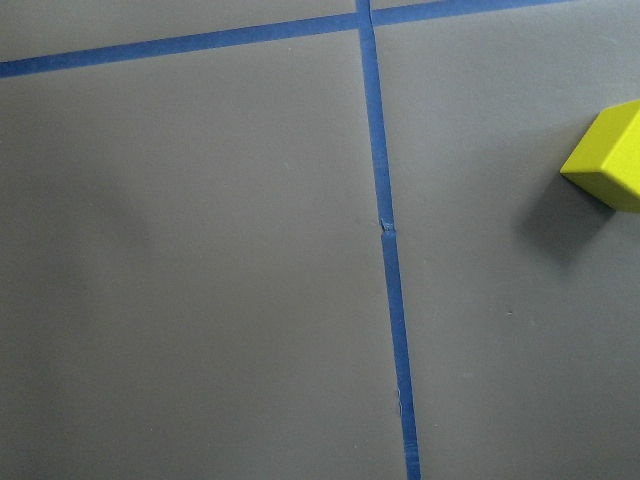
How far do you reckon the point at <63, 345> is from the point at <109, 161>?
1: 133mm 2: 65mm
1
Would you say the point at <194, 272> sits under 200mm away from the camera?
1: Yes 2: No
2
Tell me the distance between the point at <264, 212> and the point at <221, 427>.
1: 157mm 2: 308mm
1
